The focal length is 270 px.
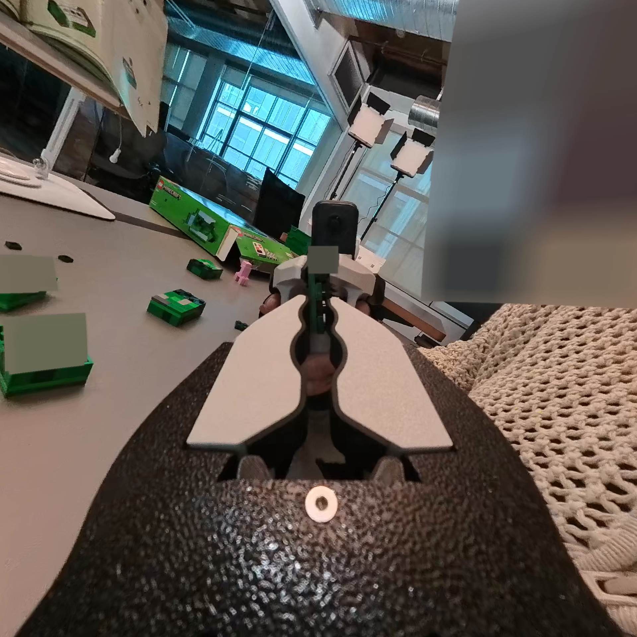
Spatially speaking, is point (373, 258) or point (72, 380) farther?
point (373, 258)

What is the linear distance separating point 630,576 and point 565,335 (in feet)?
0.507

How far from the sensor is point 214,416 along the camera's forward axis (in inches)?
2.74

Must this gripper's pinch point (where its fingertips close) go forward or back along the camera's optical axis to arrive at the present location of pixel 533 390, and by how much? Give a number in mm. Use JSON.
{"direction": "forward", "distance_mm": 36}

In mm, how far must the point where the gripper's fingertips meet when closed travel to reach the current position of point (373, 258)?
793

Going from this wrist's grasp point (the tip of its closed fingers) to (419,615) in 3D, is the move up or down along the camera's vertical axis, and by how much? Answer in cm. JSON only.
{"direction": "down", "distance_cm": 5.1}

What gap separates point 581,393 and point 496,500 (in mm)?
154

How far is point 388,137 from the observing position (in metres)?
4.140

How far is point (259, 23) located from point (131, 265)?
551.1cm

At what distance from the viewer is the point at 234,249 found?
544 mm

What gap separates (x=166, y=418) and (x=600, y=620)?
0.089 meters

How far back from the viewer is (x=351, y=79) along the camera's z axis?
3.675 metres

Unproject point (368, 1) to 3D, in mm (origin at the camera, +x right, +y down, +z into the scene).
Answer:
(435, -2742, 2314)

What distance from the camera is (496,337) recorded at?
0.293 m

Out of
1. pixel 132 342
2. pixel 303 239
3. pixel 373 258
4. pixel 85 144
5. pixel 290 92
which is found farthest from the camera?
pixel 290 92

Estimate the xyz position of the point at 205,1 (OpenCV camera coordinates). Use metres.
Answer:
(-1.763, -4.941, 4.170)

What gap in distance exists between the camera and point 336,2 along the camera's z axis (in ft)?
8.260

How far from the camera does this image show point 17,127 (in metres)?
2.680

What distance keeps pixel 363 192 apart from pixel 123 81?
452.2 centimetres

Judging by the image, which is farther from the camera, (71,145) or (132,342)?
(71,145)

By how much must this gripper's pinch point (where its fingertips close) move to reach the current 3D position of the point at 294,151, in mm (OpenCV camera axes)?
(-441, -3054, 4757)

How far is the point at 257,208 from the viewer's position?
148.4 cm

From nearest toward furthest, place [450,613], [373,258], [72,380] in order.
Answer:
[450,613]
[72,380]
[373,258]

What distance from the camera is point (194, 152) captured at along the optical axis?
347.4cm

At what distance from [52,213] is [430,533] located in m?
0.486

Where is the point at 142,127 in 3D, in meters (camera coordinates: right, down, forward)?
(-0.280, -0.305, 0.426)

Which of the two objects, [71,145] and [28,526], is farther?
[71,145]
